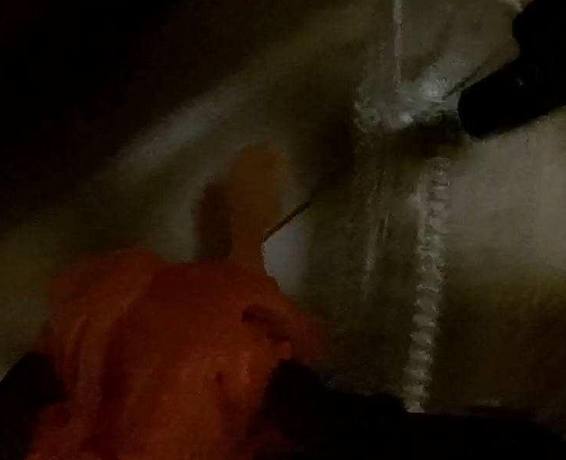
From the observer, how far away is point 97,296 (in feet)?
0.416

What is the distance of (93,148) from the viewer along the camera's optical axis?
0.562 ft

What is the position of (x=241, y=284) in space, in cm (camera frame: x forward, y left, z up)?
(13.7, 1.0, -1.3)

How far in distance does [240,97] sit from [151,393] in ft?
0.344

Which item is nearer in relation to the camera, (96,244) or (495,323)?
(96,244)

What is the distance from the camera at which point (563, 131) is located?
0.215 m

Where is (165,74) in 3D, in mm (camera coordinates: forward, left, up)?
(178, 37, 50)

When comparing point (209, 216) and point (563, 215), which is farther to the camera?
point (563, 215)

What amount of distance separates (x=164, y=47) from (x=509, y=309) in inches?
5.93

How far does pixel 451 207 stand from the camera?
196 mm

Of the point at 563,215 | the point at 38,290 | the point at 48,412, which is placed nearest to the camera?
the point at 48,412

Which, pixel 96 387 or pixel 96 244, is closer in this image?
pixel 96 387

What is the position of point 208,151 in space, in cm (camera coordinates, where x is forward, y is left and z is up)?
(17.9, 2.3, 2.5)

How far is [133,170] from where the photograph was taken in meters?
0.173

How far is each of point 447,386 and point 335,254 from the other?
0.061 meters

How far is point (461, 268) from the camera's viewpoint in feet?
0.641

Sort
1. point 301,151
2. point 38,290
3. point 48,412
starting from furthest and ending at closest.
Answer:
point 301,151, point 38,290, point 48,412

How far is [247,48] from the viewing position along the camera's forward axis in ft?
0.608

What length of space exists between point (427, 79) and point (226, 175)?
0.252 ft

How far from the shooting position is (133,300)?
0.129m

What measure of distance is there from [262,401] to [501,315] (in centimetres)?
11.5

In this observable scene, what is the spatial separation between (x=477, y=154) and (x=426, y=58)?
0.039 meters

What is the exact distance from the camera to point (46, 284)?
6.47 inches
